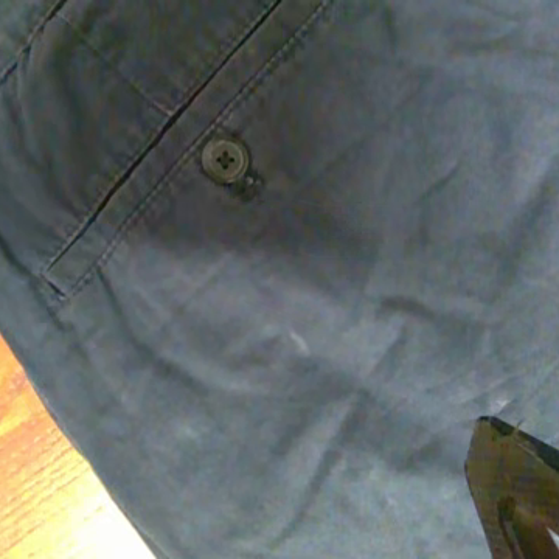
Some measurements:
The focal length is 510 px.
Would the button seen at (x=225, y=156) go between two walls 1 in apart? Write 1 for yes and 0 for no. 1
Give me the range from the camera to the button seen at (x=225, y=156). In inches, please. 6.5 in.
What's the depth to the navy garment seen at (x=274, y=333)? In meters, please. 0.167 m.
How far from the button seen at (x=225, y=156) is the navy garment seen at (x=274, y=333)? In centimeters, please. 6.0 cm.
